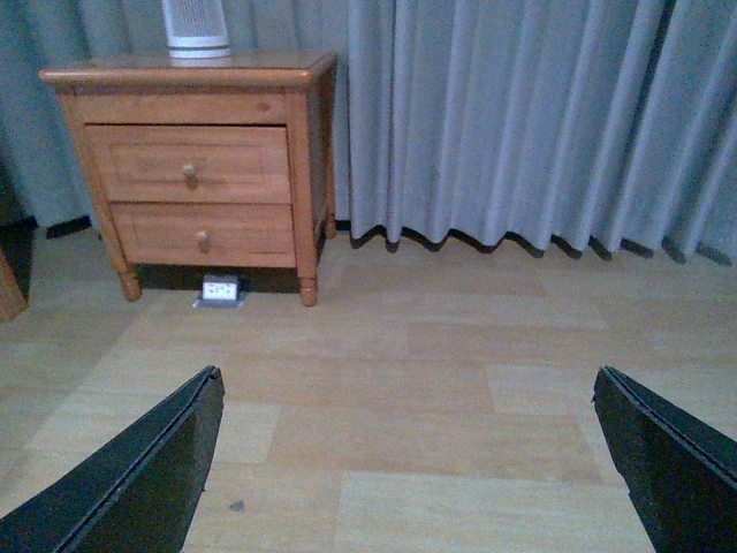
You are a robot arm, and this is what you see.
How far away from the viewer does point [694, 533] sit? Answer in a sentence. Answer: The range from the camera to point [694, 533] is 75 mm.
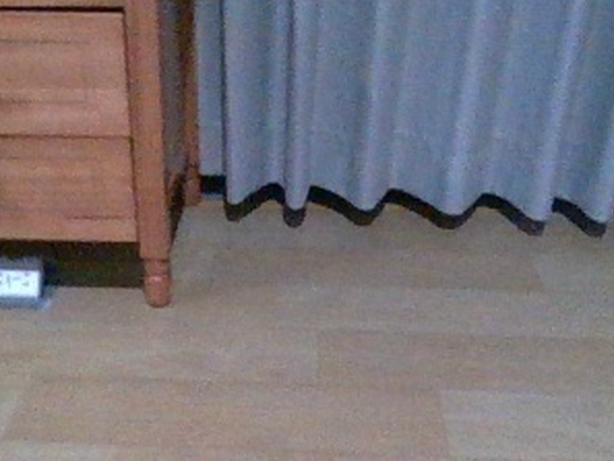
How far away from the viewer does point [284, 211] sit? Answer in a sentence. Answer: The range from the camera to point [284, 211] is 1467 mm.
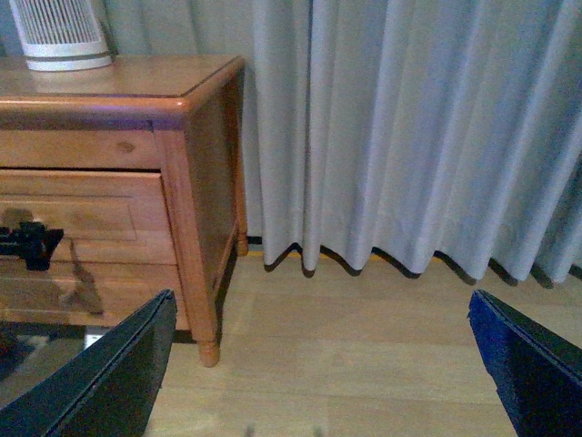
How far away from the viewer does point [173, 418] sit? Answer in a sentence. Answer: The range from the camera to point [173, 418] is 621 mm.
